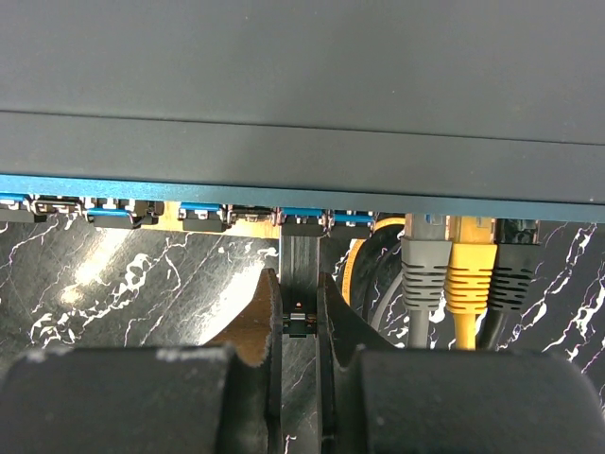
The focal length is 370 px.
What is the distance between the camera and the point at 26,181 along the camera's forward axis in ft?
0.314

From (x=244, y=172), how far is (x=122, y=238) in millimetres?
365

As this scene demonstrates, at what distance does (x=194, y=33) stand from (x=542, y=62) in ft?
0.292

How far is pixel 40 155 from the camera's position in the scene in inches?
3.73

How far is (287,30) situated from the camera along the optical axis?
92 mm

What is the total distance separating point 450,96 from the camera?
9.5 centimetres

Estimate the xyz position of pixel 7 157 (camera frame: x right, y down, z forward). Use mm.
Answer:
(-77, -19, 94)

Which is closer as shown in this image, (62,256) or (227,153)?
(227,153)

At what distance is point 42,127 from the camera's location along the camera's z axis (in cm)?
9.4

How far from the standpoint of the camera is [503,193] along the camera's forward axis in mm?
99

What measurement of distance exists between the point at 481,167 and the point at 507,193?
0.010 metres

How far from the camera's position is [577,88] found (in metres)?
0.095

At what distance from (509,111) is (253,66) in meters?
0.067

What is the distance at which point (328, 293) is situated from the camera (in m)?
0.116

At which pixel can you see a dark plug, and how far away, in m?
(301,257), 0.129 m

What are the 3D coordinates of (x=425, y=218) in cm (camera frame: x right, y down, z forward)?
(3.6, -0.4, 11.1)

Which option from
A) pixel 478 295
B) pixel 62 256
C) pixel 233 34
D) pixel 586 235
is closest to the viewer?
pixel 233 34

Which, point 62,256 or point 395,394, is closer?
point 395,394
